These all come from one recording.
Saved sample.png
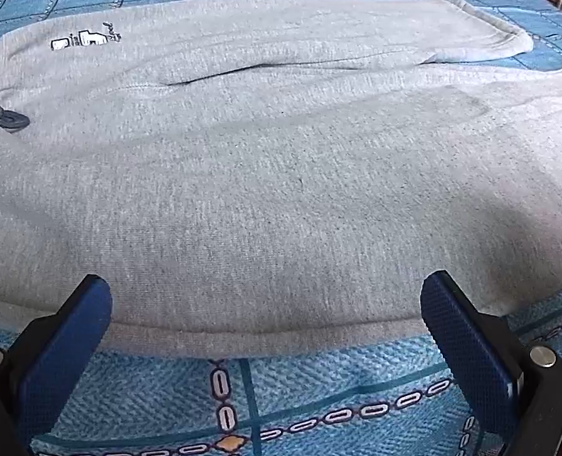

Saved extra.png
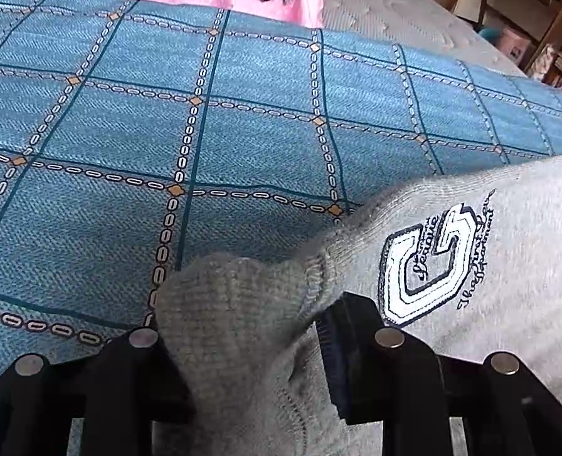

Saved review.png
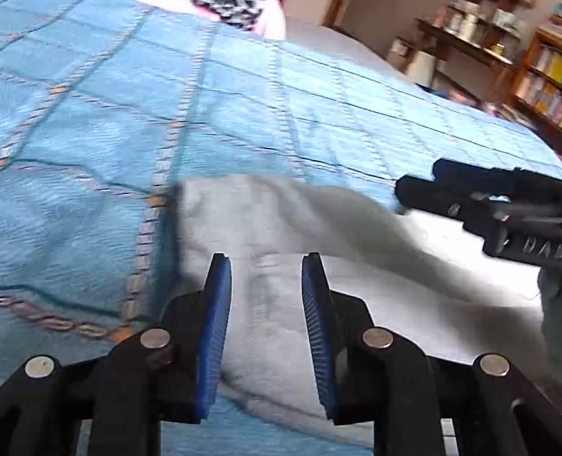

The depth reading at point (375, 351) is 7.9 centimeters.
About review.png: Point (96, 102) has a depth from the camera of 33.1 centimeters.
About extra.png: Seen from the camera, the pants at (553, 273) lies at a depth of 20.7 centimeters.
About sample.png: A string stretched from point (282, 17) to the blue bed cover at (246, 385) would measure 43.4 centimeters.
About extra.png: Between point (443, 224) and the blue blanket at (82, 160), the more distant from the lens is the blue blanket at (82, 160).
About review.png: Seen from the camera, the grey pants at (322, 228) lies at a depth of 26.7 centimeters.
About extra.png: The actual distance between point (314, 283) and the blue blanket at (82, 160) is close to 22.8 centimeters.
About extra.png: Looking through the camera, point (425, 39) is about 124.9 centimeters away.
